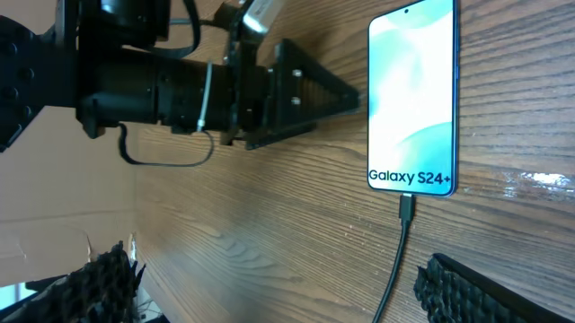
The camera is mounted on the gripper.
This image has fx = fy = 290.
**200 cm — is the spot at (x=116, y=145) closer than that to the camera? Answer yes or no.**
Yes.

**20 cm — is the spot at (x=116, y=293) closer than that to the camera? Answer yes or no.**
Yes.

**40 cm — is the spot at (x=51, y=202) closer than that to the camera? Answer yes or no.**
No.

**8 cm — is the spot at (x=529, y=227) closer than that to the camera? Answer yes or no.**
No.

